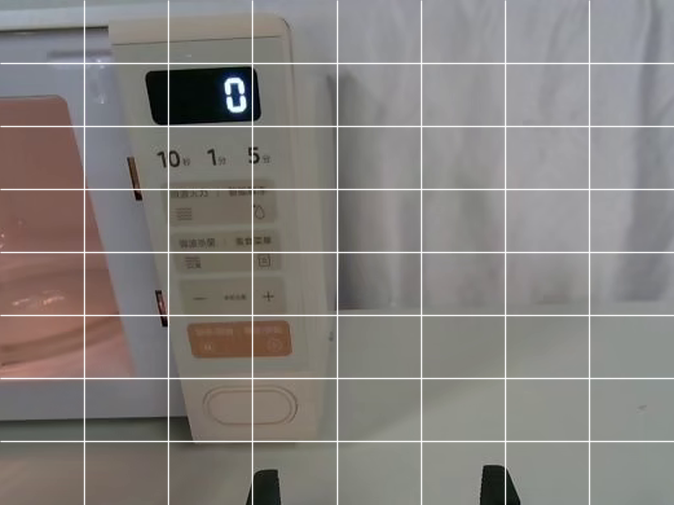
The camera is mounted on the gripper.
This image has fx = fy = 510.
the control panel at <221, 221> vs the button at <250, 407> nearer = The control panel
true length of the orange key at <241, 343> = 2.3 inches
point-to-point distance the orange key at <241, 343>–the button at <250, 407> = 1.7 inches
